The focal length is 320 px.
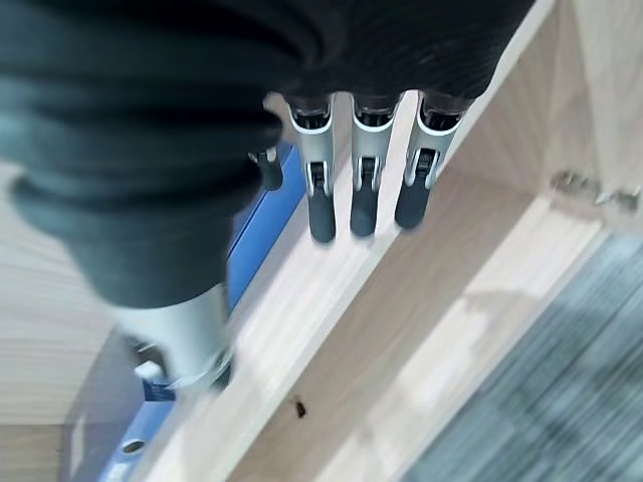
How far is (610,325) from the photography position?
19.39 inches

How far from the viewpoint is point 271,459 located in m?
0.764

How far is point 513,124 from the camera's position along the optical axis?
14.97 inches

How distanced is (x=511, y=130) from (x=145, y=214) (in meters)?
0.457

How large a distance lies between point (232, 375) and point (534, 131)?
46.0 centimetres

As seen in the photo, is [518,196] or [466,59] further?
[518,196]

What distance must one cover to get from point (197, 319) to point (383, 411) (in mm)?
589

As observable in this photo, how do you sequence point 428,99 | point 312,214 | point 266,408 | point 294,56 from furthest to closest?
point 266,408
point 312,214
point 428,99
point 294,56

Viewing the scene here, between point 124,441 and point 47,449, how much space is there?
0.663ft

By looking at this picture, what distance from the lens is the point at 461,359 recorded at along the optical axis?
0.564m

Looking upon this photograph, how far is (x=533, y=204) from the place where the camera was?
552 mm

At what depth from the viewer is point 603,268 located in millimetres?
521

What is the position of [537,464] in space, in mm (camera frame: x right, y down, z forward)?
(365, 326, 495)

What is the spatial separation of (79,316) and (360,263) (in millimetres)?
540

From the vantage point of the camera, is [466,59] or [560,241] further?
[560,241]

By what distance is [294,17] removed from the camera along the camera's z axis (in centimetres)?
5.3

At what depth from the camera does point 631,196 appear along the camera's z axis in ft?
1.209

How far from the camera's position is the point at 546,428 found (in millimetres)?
503

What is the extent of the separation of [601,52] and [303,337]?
349 mm

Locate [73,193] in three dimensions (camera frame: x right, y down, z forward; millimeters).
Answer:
(-50, -14, 69)

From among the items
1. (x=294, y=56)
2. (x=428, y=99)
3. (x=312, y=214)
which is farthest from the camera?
(x=312, y=214)

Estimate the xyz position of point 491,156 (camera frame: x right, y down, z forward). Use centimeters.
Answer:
(27.6, -15.0, 46.9)

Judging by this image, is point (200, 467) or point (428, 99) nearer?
point (428, 99)
